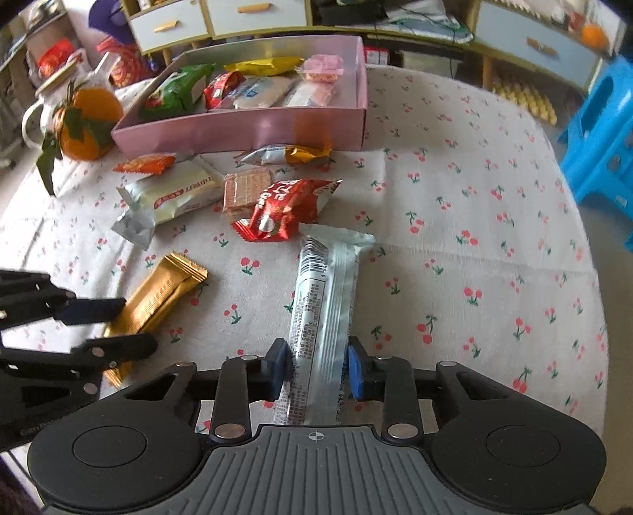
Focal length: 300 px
Measuring each object's horizontal distance from the right edge of the image, which is closer, the red packet at (285, 212) or the orange sachet at (144, 163)?
Options: the orange sachet | the red packet
Answer:
the red packet
Compared with panning left, does panning the camera right carry more or less chance of the orange sachet at (144, 163) blocking the middle of the view?
Options: more | less
Answer:
less
Poking the cream packet at (178, 196) so it drifts away from the red packet at (285, 212): left or right side, as the camera sees it?
Options: left | right
Answer:
right
